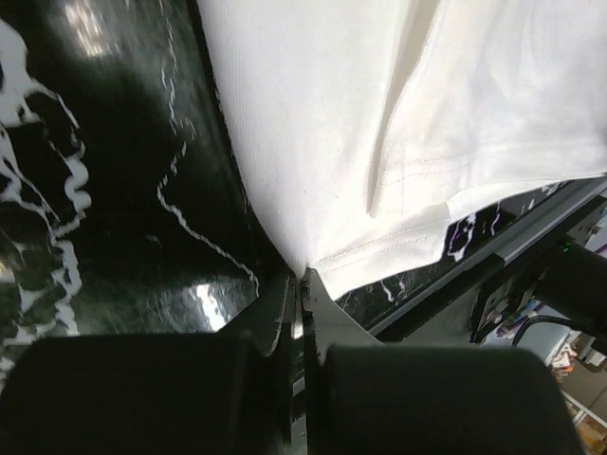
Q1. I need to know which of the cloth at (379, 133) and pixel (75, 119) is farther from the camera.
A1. cloth at (379, 133)

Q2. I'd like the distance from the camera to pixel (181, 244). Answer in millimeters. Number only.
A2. 118

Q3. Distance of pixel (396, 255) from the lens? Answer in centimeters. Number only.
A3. 17.7

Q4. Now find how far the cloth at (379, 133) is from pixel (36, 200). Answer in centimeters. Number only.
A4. 11.1

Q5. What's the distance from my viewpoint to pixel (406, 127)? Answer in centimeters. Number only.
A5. 14.9

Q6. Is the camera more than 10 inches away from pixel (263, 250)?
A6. no

